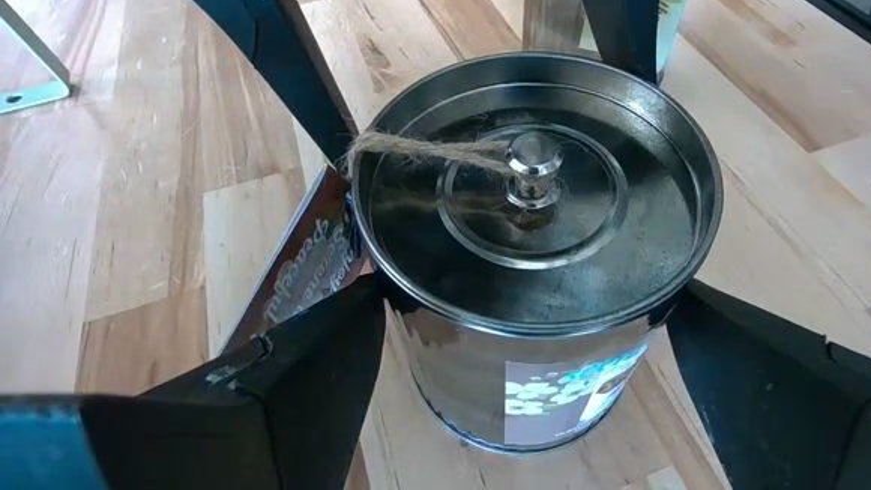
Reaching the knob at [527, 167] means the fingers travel 1 mm to the left, 33 mm up and 2 mm back.
